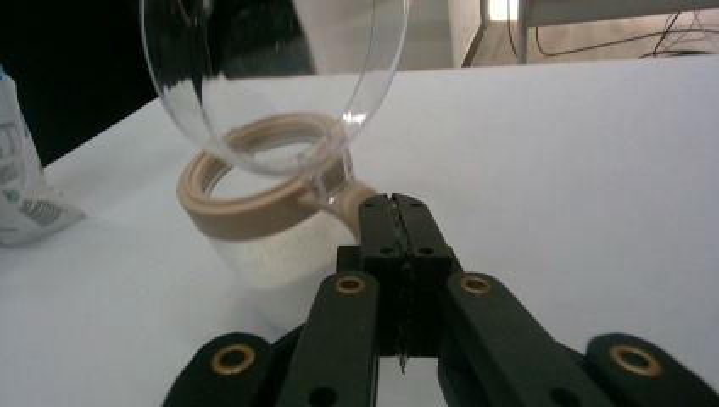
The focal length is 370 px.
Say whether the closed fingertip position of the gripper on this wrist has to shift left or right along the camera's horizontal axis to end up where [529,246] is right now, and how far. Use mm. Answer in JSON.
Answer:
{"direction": "right", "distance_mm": 89}

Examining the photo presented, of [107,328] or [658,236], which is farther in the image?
[107,328]

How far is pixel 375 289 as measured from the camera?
2.82 inches

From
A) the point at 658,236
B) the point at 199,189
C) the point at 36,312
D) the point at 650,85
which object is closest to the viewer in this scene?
the point at 199,189

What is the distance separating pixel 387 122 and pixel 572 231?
0.200 m

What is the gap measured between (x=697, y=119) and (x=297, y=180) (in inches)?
11.44

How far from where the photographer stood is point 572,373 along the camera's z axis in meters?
0.050

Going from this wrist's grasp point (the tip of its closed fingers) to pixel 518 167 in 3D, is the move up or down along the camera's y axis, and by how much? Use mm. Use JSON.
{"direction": "up", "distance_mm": 33}

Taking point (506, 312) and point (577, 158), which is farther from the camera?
point (577, 158)

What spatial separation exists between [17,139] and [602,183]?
44.2cm

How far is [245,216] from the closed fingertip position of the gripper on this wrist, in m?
0.059

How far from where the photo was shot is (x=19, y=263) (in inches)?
12.57

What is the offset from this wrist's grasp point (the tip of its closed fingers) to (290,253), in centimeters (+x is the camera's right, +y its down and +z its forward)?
(-3.8, 1.5, 4.6)

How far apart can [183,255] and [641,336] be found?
28.2 cm

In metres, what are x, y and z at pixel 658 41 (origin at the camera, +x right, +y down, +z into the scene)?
(1.385, -0.746, 1.690)

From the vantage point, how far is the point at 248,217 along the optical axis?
141 mm

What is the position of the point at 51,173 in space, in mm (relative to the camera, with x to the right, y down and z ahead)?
(-381, -36, 453)

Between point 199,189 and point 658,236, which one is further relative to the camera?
point 658,236

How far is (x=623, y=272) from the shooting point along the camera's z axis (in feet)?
0.605

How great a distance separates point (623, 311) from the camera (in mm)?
170

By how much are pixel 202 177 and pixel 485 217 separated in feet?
0.550

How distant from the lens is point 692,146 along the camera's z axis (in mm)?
239

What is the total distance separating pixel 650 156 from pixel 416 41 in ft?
5.356

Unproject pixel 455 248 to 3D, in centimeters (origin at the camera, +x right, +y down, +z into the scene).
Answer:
(5.8, 2.7, 22.1)

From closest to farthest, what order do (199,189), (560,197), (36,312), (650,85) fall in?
1. (199,189)
2. (560,197)
3. (36,312)
4. (650,85)

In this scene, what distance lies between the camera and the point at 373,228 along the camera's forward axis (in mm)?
93

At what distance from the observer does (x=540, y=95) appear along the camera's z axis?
1.085ft
